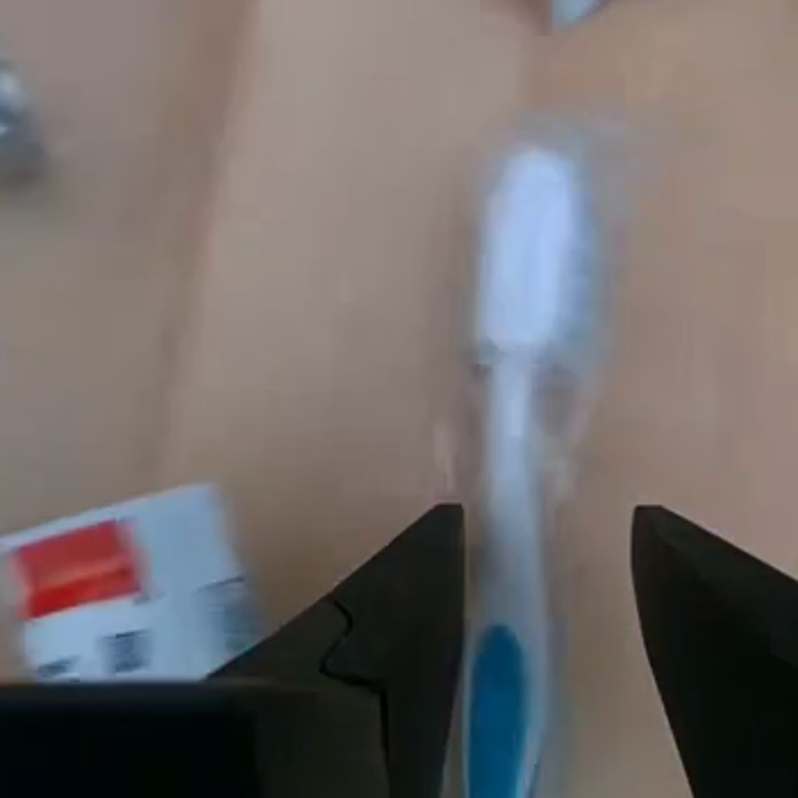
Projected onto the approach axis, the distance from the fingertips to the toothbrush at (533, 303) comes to 0.02 meters.
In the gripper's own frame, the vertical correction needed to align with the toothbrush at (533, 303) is 0.03 meters up.
